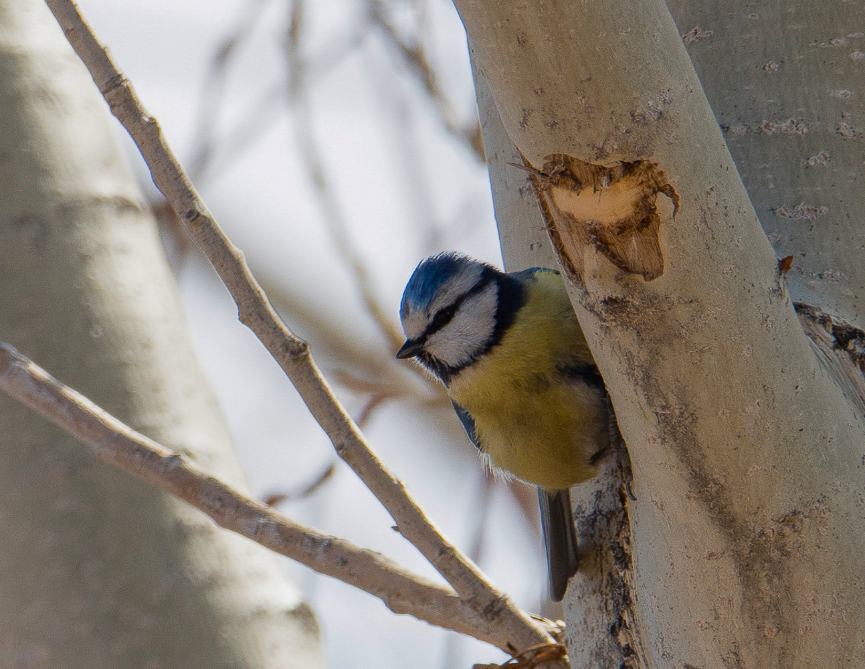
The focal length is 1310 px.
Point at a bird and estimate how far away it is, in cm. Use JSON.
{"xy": [516, 382], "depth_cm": 37.2}
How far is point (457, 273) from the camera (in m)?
0.422
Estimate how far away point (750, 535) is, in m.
0.273
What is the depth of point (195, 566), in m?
0.344
